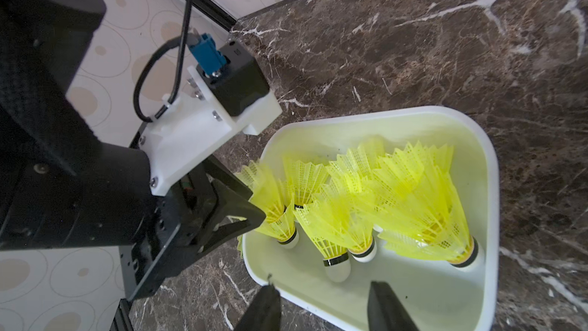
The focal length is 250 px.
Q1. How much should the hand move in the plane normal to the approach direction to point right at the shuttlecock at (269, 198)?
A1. 2.5 inches left, 3.3 inches down

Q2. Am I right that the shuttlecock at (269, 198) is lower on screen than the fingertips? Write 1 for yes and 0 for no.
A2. 0

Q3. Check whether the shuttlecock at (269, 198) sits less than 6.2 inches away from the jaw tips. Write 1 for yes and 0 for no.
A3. 0

